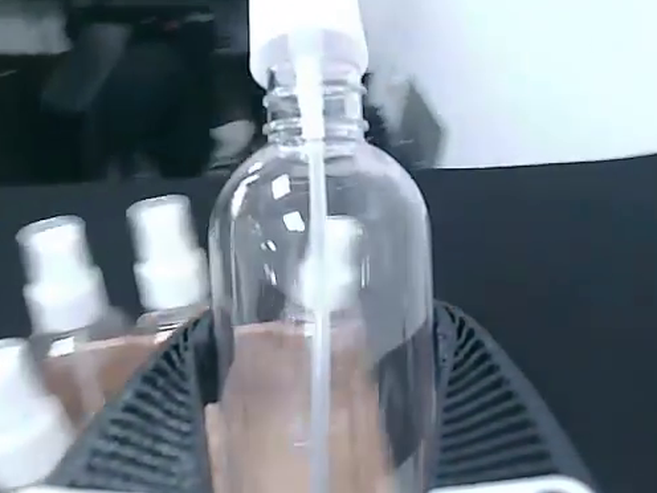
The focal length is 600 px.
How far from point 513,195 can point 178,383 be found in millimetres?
395

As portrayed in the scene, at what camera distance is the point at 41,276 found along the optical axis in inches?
9.54

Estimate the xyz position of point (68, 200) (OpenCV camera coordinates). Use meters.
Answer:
(-0.193, -0.034, 0.454)

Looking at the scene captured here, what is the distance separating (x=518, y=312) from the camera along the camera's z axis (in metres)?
0.378

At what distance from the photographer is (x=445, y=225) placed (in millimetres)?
430

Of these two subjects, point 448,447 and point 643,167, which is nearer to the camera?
point 448,447

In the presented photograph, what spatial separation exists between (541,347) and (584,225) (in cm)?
12.0

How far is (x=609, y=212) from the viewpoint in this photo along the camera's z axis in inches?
17.43

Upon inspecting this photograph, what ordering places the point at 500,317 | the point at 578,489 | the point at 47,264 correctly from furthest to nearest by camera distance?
1. the point at 500,317
2. the point at 47,264
3. the point at 578,489

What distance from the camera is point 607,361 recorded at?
355 millimetres

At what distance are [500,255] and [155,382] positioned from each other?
1.126 ft

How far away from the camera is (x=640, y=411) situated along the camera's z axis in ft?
1.094

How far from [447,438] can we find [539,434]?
1.3 cm

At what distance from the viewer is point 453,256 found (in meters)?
0.410

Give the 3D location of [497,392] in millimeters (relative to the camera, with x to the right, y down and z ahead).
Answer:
(27, 23, 95)

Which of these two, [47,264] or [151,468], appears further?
[47,264]

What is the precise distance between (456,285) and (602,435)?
0.119 metres

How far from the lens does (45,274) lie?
24.2 cm

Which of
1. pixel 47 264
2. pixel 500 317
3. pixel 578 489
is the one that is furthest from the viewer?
pixel 500 317

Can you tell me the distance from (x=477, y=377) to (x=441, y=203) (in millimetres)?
357

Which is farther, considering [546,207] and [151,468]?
[546,207]

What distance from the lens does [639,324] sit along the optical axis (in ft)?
1.226

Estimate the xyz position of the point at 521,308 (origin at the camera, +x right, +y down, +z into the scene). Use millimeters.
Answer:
(122, 39, 381)
